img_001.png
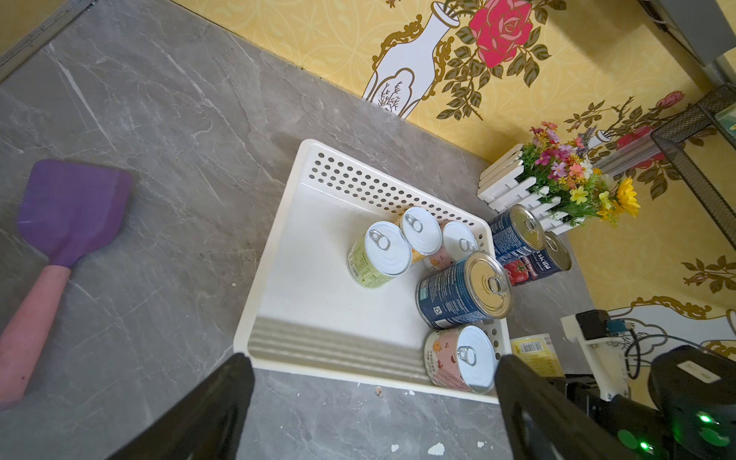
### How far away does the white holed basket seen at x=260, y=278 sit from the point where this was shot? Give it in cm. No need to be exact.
24 cm

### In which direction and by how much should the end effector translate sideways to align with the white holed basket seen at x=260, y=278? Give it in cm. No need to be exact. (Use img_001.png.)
10 cm to the left

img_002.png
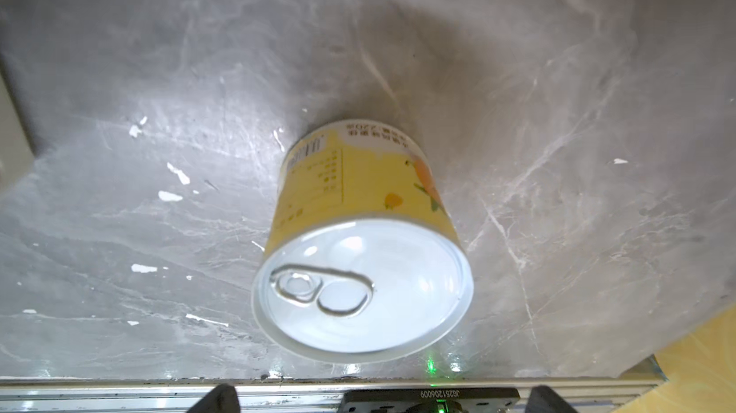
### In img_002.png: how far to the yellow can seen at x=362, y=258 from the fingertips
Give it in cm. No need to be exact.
4 cm

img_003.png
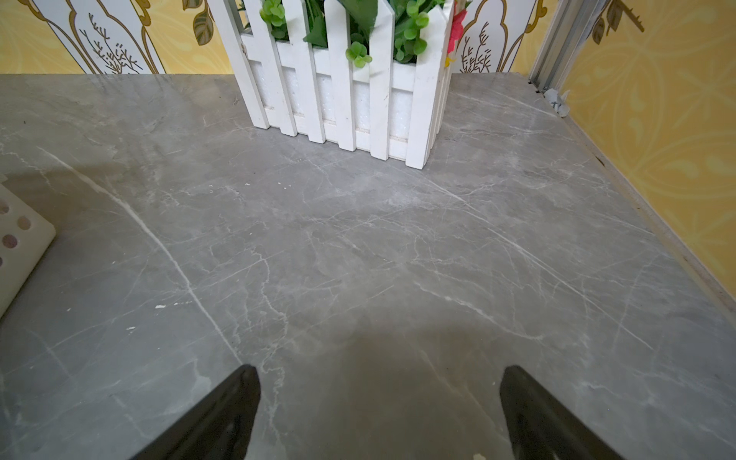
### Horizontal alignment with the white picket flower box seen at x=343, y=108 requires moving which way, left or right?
Left

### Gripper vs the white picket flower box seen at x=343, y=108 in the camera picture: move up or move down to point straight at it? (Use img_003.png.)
Up

